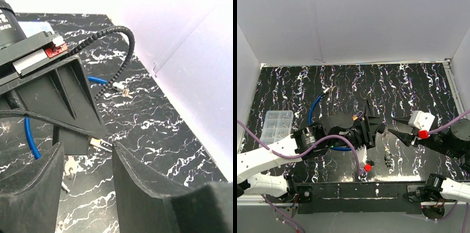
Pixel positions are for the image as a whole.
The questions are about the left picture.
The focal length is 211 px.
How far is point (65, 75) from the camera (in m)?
0.183
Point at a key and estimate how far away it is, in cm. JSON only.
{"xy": [71, 167], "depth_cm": 52.3}
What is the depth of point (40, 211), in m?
0.085
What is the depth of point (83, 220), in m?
0.468
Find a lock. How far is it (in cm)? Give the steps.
Location: (71, 141)
Edge pixels: (52, 137), (88, 148)
Span in pixels = sqrt((88 - 52)**2 + (148 - 137)**2) = 38 px
True span ~ 3.5 cm
Distance from the camera = focal length * true span / span in pixels = 211 * 3.5 / 38 = 19.4 cm
